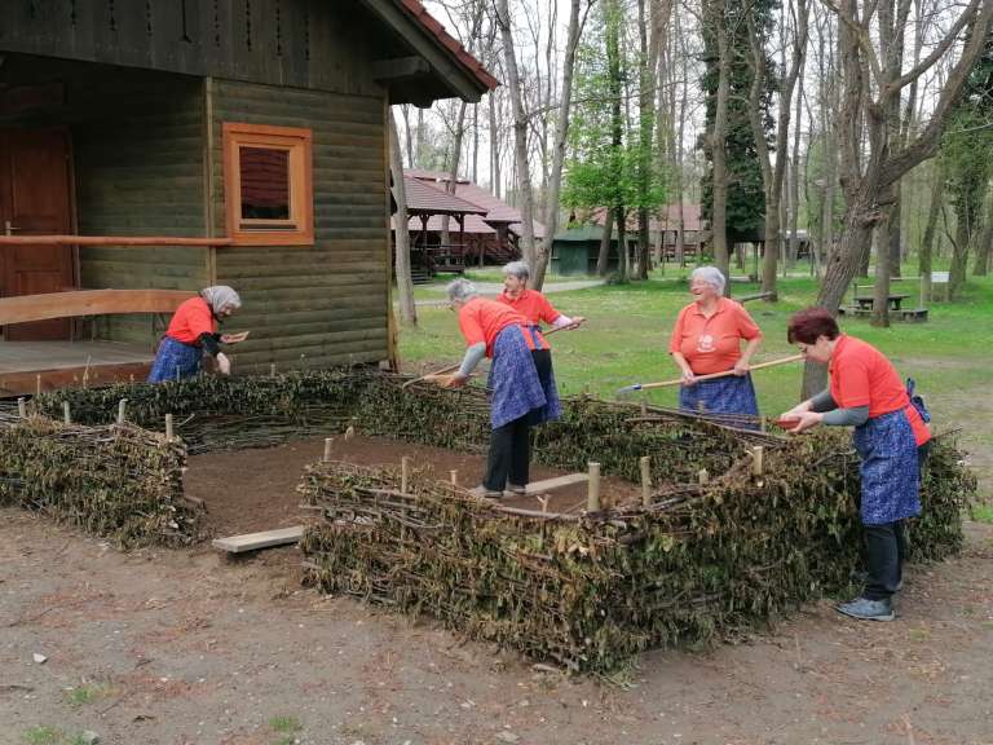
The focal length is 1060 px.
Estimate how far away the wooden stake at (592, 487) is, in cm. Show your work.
Edge pixels: (594, 461), (593, 512)
Physical span ≈ 22.2 cm
Span in pixels = √((594 − 593)² + (512 − 461)²) = 51 px
Distance from the camera = focal length × physical span / span in pixels = 1060 × 22.2 / 51 = 461.4 cm
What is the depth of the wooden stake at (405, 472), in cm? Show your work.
Edge pixels: (405, 456), (404, 493)
Physical span ≈ 18.5 cm
Span in pixels = √((405 − 404)² + (493 − 456)²) = 37 px
Distance from the camera = focal length × physical span / span in pixels = 1060 × 18.5 / 37 = 530.0 cm
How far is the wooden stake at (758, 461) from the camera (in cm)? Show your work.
Edge pixels: (757, 445), (757, 477)
Physical span ≈ 15.7 cm
Span in pixels = 477 − 445 = 32 px
Distance from the camera = focal length × physical span / span in pixels = 1060 × 15.7 / 32 = 520.1 cm
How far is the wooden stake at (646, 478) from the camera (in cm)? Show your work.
Edge pixels: (644, 456), (647, 506)
Physical span ≈ 22.6 cm
Span in pixels = √((647 − 644)² + (506 − 456)²) = 50 px
Distance from the camera = focal length × physical span / span in pixels = 1060 × 22.6 / 50 = 479.1 cm
